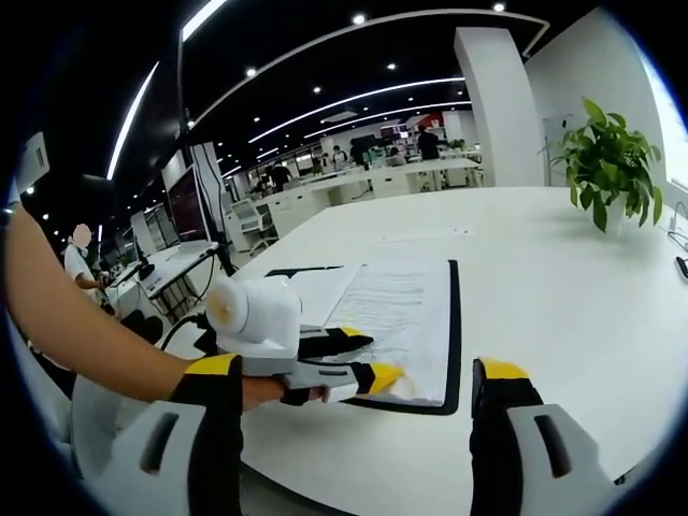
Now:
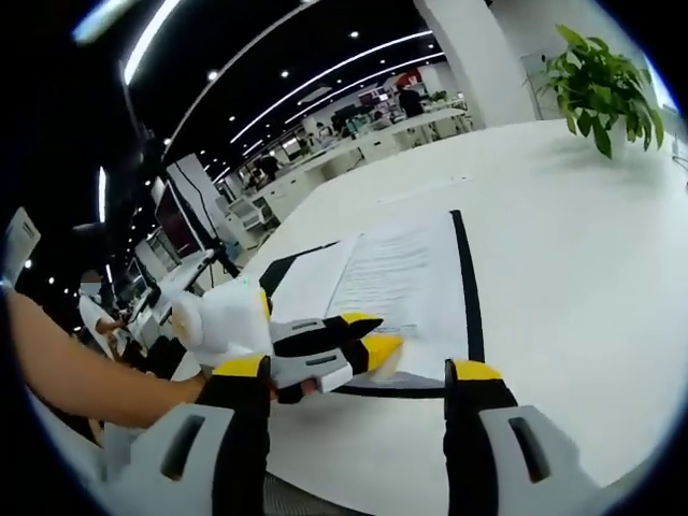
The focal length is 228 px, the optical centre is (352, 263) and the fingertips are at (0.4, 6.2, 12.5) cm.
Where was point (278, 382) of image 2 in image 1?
[291, 382]
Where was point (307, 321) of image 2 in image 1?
[313, 328]
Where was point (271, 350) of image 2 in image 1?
[296, 352]
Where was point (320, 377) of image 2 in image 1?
[330, 388]
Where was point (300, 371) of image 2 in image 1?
[312, 378]
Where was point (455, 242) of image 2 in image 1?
[448, 288]
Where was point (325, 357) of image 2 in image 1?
[337, 371]
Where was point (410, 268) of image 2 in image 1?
[405, 303]
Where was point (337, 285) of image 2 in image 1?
[336, 305]
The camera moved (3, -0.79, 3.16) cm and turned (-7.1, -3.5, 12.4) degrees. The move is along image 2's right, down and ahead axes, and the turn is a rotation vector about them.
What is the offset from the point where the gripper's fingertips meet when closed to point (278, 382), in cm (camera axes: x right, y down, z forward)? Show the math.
Same point in image 1: (291, 382)
Lens distortion: too large to triangulate
Estimated depth ≈ 15.1 cm
Right of the camera ≈ -5.7 cm
Down from the camera ≈ 9.1 cm
From the fingertips = (right, down, depth) - fingertips = (-5.7, 9.1, 15.1) - (0.4, 6.2, 12.5) = (-6.1, 2.9, 2.6) cm
Between the fingers? no
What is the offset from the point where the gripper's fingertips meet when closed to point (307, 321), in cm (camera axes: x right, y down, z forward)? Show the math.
Same point in image 1: (313, 328)
Lens distortion: small
Without the rotation = (313, 328) rotated by (7.1, 3.5, -12.4) degrees = (339, 303)
Disparity in x = 339 - 307 = 32 px
Pixels from centre = 339 - 352 = -13 px
Depth = (focal length × move right - pixels from centre × move ahead) / disparity = (228 × 3 - (-13) × 3.16) / 32 = (684 - (-41.08)) / 32 = 725.08 / 32 = 22.7 cm
Right of the camera ≈ -4.6 cm
Down from the camera ≈ 6.0 cm
From the fingertips = (right, down, depth) - fingertips = (-4.6, 6.0, 22.7) - (0.4, 6.2, 12.5) = (-5.0, -0.2, 10.2) cm
Between the fingers? no
